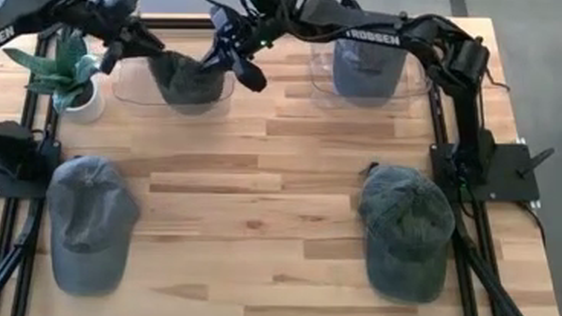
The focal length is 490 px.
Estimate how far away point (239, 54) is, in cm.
88.0
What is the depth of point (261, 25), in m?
0.859
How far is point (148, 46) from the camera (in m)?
0.885
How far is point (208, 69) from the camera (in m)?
0.906
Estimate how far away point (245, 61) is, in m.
0.839
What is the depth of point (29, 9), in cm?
74.5
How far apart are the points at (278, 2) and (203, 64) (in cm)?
18.3
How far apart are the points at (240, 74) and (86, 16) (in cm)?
28.4
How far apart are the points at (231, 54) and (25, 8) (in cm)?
34.9
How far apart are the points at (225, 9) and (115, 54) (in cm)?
20.0
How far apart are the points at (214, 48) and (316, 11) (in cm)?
20.4
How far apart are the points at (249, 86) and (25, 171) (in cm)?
48.0
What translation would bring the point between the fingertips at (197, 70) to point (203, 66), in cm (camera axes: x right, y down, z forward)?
1.2, -0.8, -1.4
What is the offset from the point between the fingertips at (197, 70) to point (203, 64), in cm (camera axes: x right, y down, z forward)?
1.2, -1.1, -1.3
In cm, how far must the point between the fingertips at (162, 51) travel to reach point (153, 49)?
2.8
